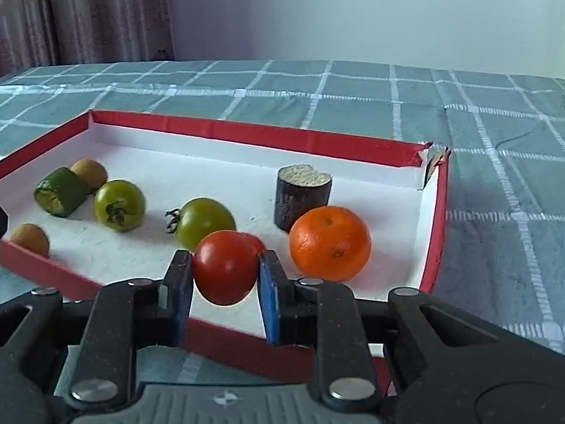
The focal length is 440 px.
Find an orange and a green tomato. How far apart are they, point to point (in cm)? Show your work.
Orange: at (331, 243), depth ≈ 21.9 cm
Green tomato: at (119, 201), depth ≈ 27.6 cm
Difference in the image plane ≈ 12.3 cm
Depth difference = 27.6 − 21.9 = 5.7 cm
Distance = √(difference in the image plane² + depth difference²) = √(12.3² + 5.7²) = 13.6 cm
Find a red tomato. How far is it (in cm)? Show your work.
Pixel: (223, 259)
Edge pixels: (225, 230), (225, 305)
Size in pixels = 305 − 230 = 75 px
Actual size ≈ 2.4 cm
Depth = focal length × actual size ÷ size in pixels = 440 × 2.4 ÷ 75 = 14.1 cm
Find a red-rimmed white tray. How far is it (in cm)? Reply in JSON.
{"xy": [178, 159], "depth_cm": 37.8}
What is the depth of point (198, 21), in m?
1.361
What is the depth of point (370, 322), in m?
0.085
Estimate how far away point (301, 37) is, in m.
1.191
